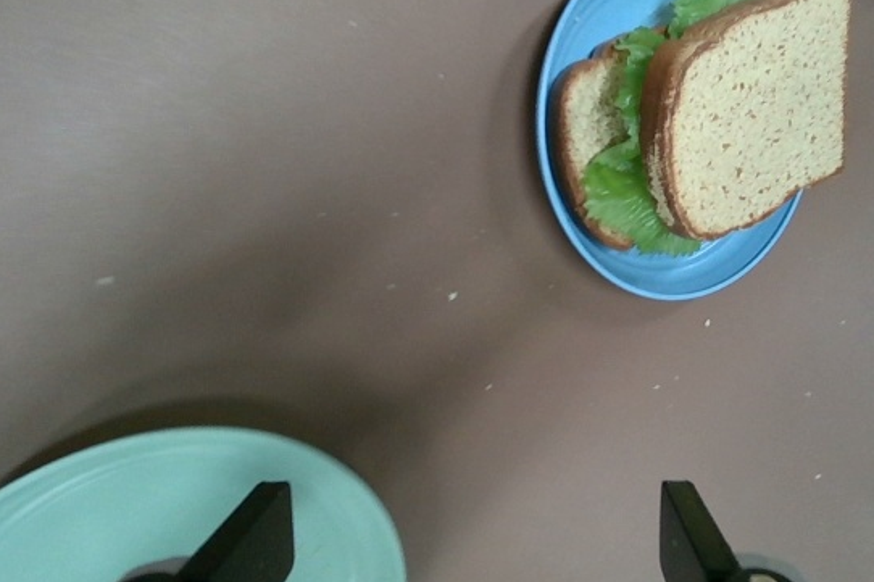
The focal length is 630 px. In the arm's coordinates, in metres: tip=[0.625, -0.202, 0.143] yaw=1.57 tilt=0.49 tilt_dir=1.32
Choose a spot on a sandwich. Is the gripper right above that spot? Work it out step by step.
Sandwich: at (697, 121)
Where the gripper would land: (350, 334)
Error right in the picture ≈ 0.150 m
Error up in the picture ≈ 0.096 m
Picture right, in the arm's axes = (cos(yaw), sin(yaw)) = (cos(1.57), sin(1.57)) = (0.001, 1.000)
Picture up, in the arm's axes = (-sin(yaw), cos(yaw)) = (-1.000, 0.001)
Move = error right × picture right + error up × picture up = 0.150 × (0.001, 1.000) + 0.096 × (-1.000, 0.001) = (-0.096, 0.150) m
New position = tip + move = (0.625, -0.202) + (-0.096, 0.150) = (0.529, -0.052) m
Distance to move = √((-0.096)² + 0.150²) = 0.178 m
Lined up (within 0.02 m)? 0.178 ≥ 0.02, so no
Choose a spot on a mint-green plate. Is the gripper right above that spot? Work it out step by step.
Mint-green plate: at (123, 505)
Where the gripper would land: (350, 334)
Error right in the picture ≈ -0.099 m
Error up in the picture ≈ -0.053 m
Picture right, in the arm's axes = (cos(yaw), sin(yaw)) = (cos(1.57), sin(1.57)) = (0.001, 1.000)
Picture up, in the arm's axes = (-sin(yaw), cos(yaw)) = (-1.000, 0.001)
Move = error right × picture right + error up × picture up = -0.099 × (0.001, 1.000) + (-0.053) × (-1.000, 0.001) = (0.053, -0.099) m
New position = tip + move = (0.625, -0.202) + (0.053, -0.099) = (0.678, -0.301) m
Distance to move = √(0.053² + (-0.099)²) = 0.112 m
Lined up (within 0.02 m)? 0.112 ≥ 0.02, so no
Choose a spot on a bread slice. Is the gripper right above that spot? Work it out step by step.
Bread slice: at (744, 97)
Where the gripper would land: (350, 334)
Error right in the picture ≈ 0.181 m
Error up in the picture ≈ 0.107 m
Picture right, in the arm's axes = (cos(yaw), sin(yaw)) = (cos(1.57), sin(1.57)) = (0.001, 1.000)
Picture up, in the arm's axes = (-sin(yaw), cos(yaw)) = (-1.000, 0.001)
Move = error right × picture right + error up × picture up = 0.181 × (0.001, 1.000) + 0.107 × (-1.000, 0.001) = (-0.107, 0.181) m
New position = tip + move = (0.625, -0.202) + (-0.107, 0.181) = (0.518, -0.021) m
Distance to move = √((-0.107)² + 0.181²) = 0.210 m
Lined up (within 0.02 m)? 0.210 ≥ 0.02, so no
